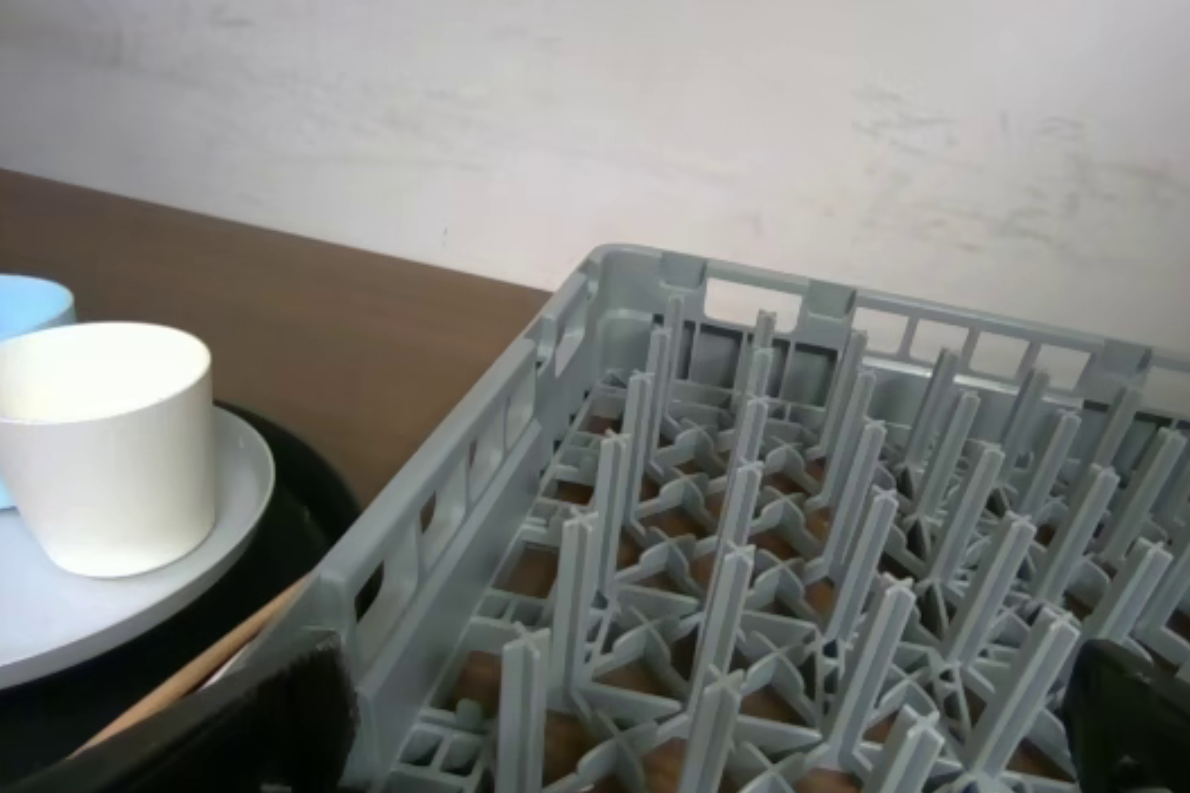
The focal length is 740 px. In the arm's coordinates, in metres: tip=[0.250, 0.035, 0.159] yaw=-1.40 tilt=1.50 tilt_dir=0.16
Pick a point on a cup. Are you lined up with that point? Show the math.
Cup: at (98, 387)
Going straight down, the gripper lands: below the picture
Error right in the picture ≈ -0.240 m
Error up in the picture ≈ 0.201 m
Picture right, in the arm's axes = (cos(yaw), sin(yaw)) = (cos(-1.40), sin(-1.40)) = (0.170, -0.985)
Picture up, in the arm's axes = (-sin(yaw), cos(yaw)) = (0.985, 0.170)
Move = error right · picture right + error up · picture up = -0.240 · (0.170, -0.985) + 0.201 · (0.985, 0.170) = (0.157, 0.271) m
Target = tip + move = (0.250, 0.035) + (0.157, 0.271) = (0.407, 0.306) m
Length of the move = √(0.157² + 0.271²) = 0.313 m
Lined up (within 0.02 m)? 0.313 ≥ 0.02, so no
